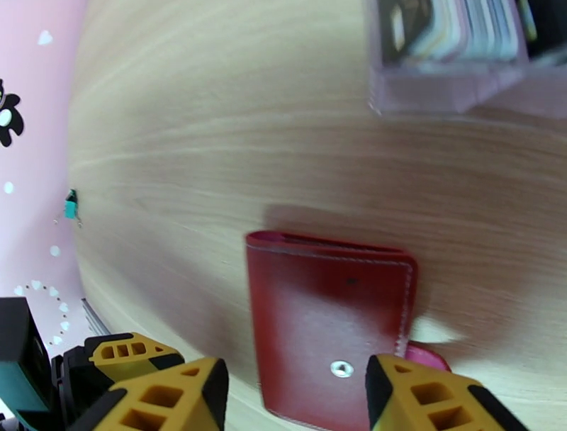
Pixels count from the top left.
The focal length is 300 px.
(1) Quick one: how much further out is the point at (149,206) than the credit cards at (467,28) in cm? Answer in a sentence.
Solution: The offset in depth of the point at (149,206) relative to the credit cards at (467,28) is 14.0 centimeters.
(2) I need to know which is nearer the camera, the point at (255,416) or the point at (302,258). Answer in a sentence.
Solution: Between the point at (255,416) and the point at (302,258), the lens is nearest to the point at (302,258).
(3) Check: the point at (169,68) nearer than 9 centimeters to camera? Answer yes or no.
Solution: No.
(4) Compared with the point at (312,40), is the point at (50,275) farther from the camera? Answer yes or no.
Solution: Yes.
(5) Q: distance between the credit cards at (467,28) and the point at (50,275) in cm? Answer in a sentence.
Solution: The straight-line distance between the credit cards at (467,28) and the point at (50,275) is 70.1 centimeters.
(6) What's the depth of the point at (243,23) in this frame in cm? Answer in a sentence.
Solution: The camera sees the point at (243,23) at a depth of 12.9 centimeters.
